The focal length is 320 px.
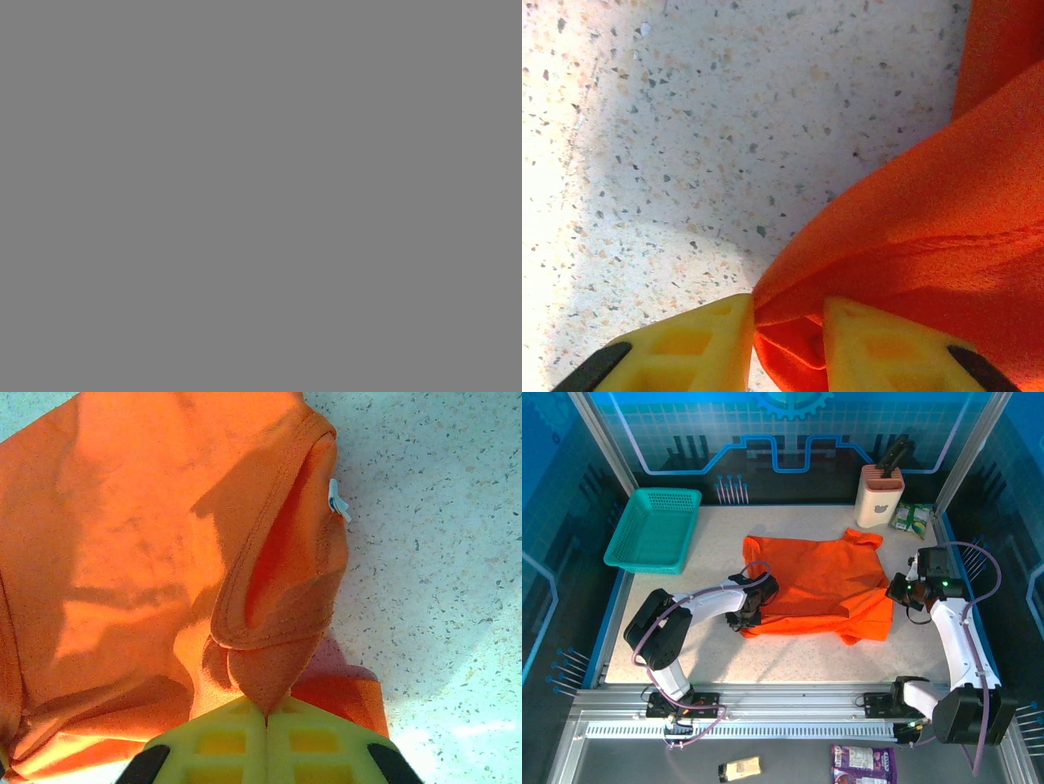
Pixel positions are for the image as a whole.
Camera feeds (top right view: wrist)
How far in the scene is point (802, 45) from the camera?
0.090 m

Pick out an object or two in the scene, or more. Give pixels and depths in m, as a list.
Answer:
- t-shirt (929, 230): 0.078 m

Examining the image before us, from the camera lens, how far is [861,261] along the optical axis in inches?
3.39

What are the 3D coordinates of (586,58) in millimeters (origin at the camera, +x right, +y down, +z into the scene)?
(-67, -47, 107)

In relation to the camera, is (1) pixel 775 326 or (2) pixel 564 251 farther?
(2) pixel 564 251

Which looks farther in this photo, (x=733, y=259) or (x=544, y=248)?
(x=544, y=248)

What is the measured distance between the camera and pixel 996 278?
8.5cm

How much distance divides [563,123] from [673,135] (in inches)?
1.80

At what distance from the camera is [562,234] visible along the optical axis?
0.133 meters

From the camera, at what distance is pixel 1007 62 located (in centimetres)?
7.4

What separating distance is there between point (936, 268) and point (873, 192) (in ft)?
0.090

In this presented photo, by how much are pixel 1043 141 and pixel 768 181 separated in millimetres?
72

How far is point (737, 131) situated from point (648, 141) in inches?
1.32

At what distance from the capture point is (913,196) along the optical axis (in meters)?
0.077

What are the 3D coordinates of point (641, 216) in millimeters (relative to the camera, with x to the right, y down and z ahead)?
(-54, 8, 120)

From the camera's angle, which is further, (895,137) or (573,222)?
(573,222)

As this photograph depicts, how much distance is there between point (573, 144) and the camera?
11.8 centimetres

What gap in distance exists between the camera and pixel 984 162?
0.237ft
